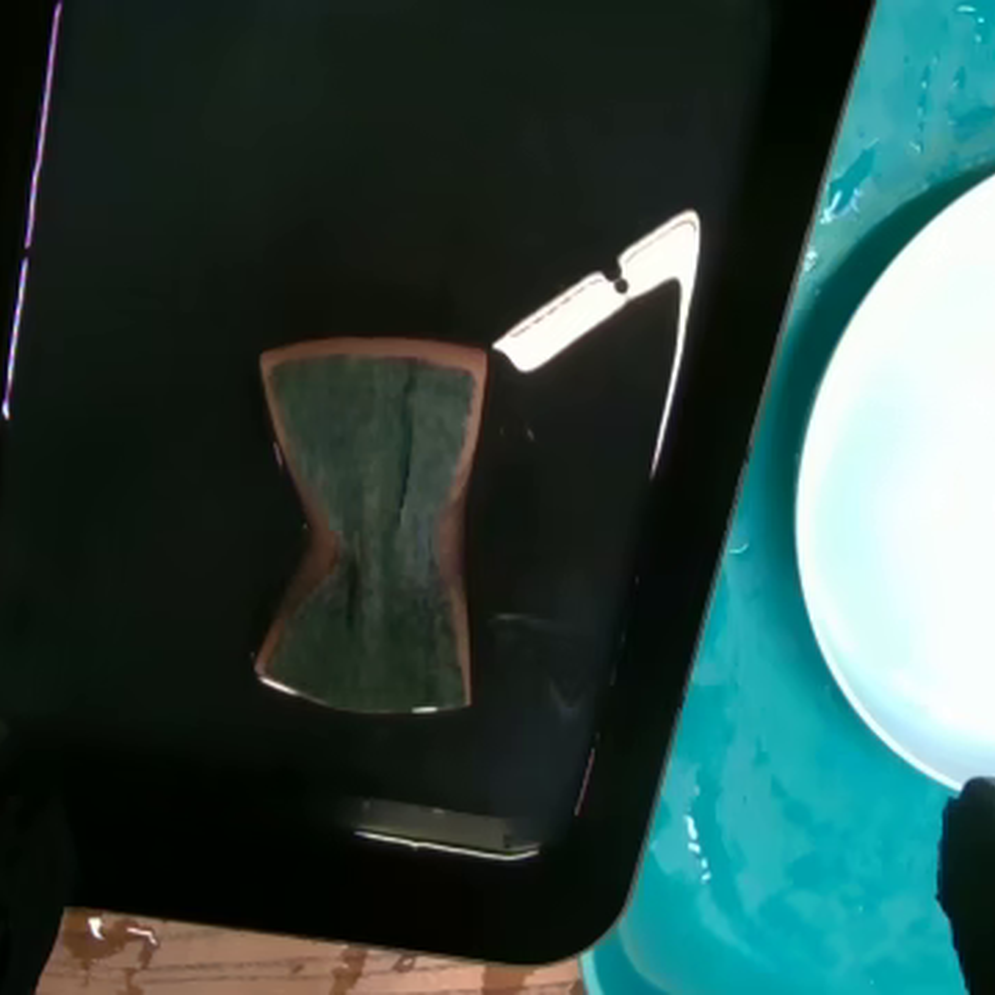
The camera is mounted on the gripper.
Along the gripper's forward direction, how far do the fingertips have left to the sponge seen at 374,526? A rough figure will do. Tell me briefly. Estimated 12 cm.
How much do the fingers need to go left or right to get in line with the sponge seen at 374,526? A rough figure will do. Tell me briefly. About 3 cm left, I think.
